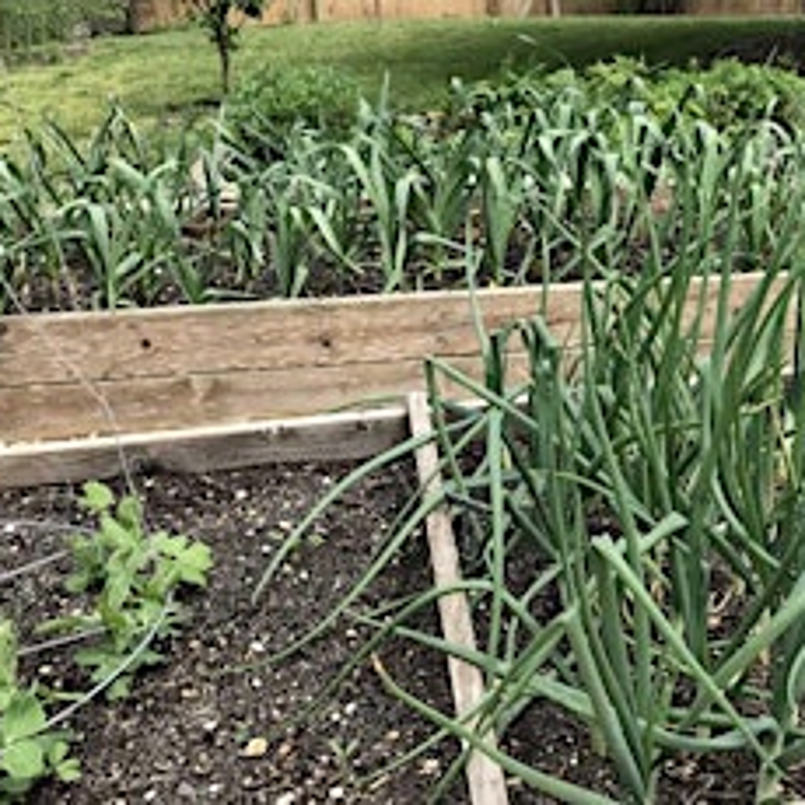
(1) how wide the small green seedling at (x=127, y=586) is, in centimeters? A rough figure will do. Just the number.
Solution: 16
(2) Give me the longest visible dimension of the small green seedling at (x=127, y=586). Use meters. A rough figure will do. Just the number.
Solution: 0.25
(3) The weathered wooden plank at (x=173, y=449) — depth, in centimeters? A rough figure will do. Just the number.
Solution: 297
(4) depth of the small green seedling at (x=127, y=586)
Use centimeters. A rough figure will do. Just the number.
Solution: 264
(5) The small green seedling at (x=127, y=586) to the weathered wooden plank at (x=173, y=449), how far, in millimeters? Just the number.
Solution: 370
